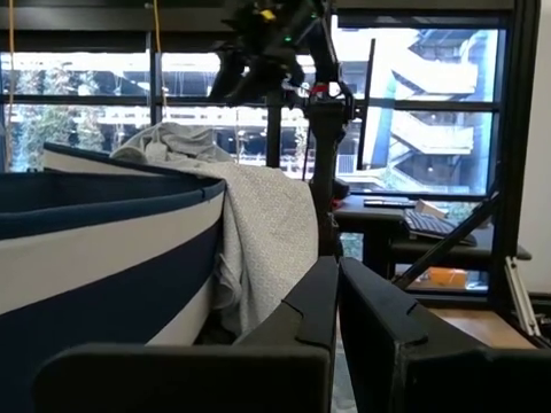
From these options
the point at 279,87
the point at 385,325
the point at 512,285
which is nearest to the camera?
the point at 385,325

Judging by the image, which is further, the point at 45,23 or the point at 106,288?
the point at 45,23

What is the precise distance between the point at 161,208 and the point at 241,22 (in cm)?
36.8

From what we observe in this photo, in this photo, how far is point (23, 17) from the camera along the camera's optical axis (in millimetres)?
2555

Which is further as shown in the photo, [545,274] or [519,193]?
[545,274]

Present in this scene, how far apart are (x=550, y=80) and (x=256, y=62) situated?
2.744 m

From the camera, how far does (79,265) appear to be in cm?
18.1

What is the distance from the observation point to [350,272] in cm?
9.0

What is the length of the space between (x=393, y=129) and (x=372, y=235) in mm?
2125

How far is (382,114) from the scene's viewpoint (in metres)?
2.968

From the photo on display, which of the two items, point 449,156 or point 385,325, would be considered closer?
point 385,325

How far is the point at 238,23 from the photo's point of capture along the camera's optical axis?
0.511 meters

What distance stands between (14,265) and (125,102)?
10.198 feet

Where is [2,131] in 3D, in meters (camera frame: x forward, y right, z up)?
(2.912, -2.071, 0.572)

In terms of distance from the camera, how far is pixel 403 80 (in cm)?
288.9

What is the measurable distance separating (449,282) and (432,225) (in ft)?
0.842

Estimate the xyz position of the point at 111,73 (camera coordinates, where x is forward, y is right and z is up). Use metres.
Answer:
(2.921, -1.256, 1.022)

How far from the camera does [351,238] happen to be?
110.4 cm

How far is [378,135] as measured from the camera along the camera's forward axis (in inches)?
117.97

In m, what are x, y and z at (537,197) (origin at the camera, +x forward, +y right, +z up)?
(2.469, 1.819, 0.060)

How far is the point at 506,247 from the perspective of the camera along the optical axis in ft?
2.327

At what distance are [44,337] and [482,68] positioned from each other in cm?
334.7

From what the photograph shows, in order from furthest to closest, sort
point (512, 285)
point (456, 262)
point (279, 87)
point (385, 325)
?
point (456, 262), point (512, 285), point (279, 87), point (385, 325)
